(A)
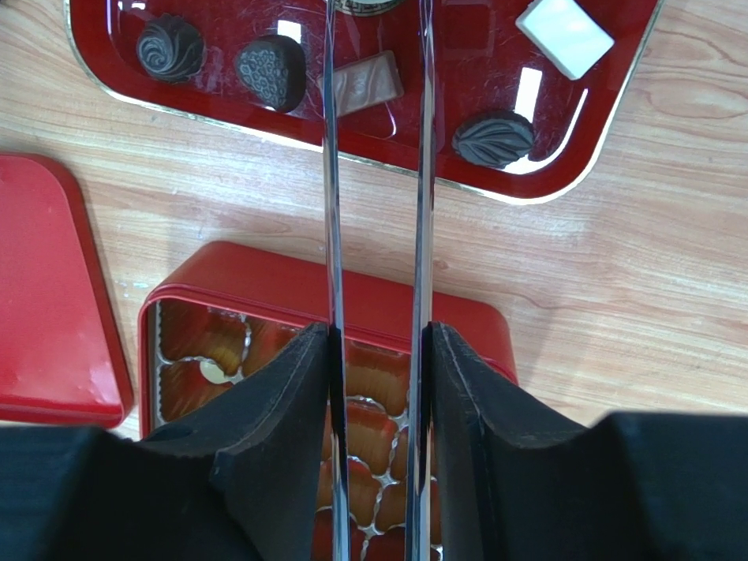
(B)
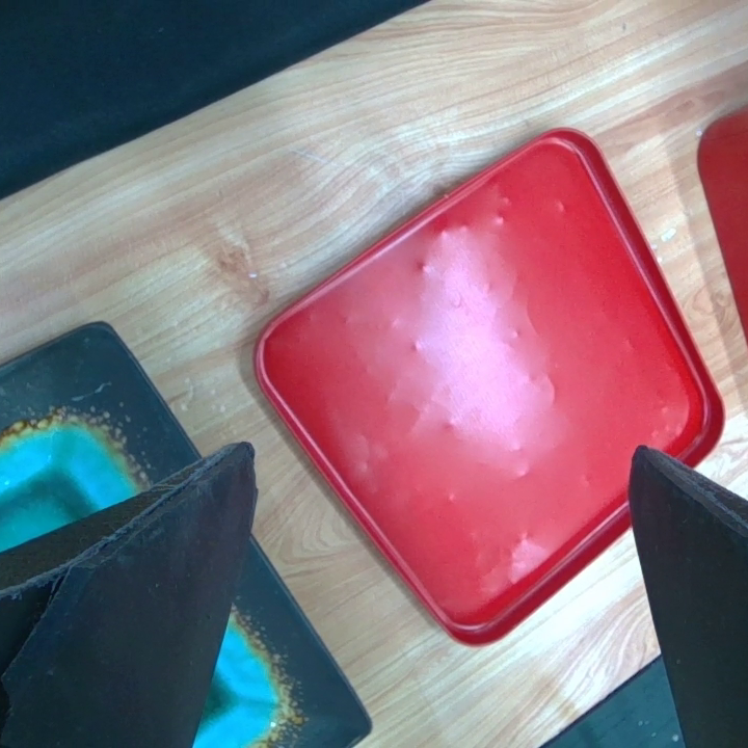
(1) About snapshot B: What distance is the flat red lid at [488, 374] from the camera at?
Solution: About 12.4 inches
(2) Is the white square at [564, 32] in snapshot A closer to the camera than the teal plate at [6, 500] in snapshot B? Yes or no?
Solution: Yes
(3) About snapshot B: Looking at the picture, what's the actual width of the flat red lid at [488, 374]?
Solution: About 7.6 inches
